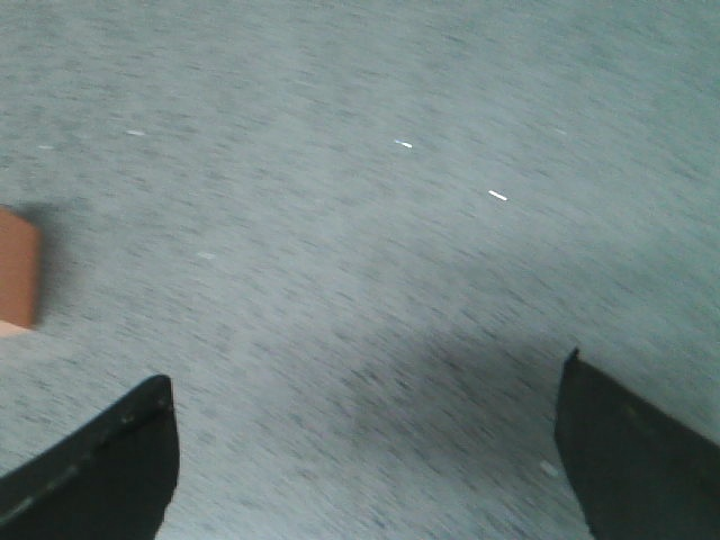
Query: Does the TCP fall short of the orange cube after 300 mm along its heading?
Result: no
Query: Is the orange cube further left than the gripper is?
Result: yes
